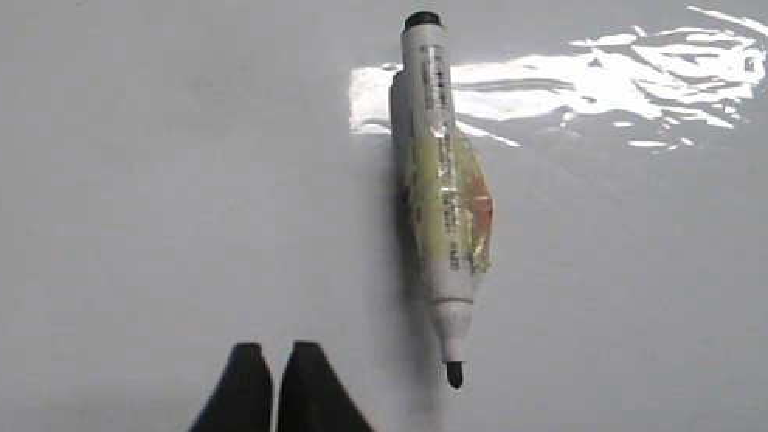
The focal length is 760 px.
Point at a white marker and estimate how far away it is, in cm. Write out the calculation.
Location: (444, 204)
Edge pixels: (402, 210), (487, 186)
Span in the image = √((487 - 402)² + (210 - 186)²) = 88 px
True span ≈ 3.0 cm
Depth = focal length × true span / span in the image = 760 × 3.0 / 88 = 25.9 cm
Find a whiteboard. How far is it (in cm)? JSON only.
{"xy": [59, 118], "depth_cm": 29.3}
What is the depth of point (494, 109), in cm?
28.6
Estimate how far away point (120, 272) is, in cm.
27.1
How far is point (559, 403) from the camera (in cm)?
24.9
